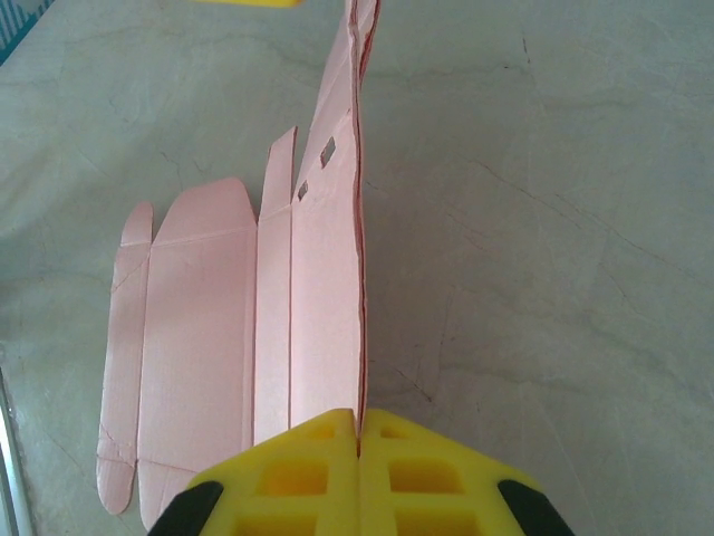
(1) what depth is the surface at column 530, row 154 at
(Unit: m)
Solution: 0.228 meters
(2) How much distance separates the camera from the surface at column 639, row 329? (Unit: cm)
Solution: 18.7 centimeters
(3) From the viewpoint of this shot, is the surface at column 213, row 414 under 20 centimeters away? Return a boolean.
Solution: false
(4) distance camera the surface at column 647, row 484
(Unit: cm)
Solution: 17.3 centimeters
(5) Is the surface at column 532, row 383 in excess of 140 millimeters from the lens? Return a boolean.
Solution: true
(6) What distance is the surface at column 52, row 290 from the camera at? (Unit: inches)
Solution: 14.5 inches
